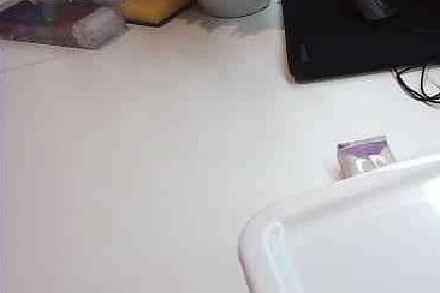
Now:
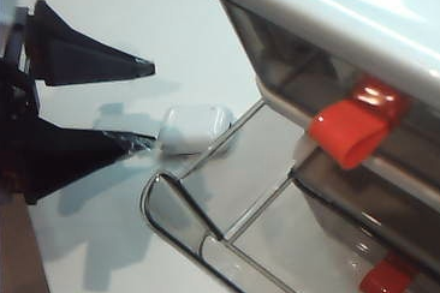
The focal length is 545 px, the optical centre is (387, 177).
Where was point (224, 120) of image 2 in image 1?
out of view
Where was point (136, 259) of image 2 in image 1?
out of view
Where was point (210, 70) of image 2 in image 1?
[186, 266]
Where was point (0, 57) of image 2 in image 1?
out of view
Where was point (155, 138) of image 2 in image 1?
out of view
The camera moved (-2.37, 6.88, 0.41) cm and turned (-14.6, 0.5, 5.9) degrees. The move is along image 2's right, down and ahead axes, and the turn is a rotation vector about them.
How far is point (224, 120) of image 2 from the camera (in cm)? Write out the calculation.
Match in image 1: out of view, so can't triangulate
Estimated depth ≈ 43.6 cm
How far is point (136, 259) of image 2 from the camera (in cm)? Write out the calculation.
Match in image 1: out of view, so can't triangulate
Estimated depth ≈ 39.4 cm
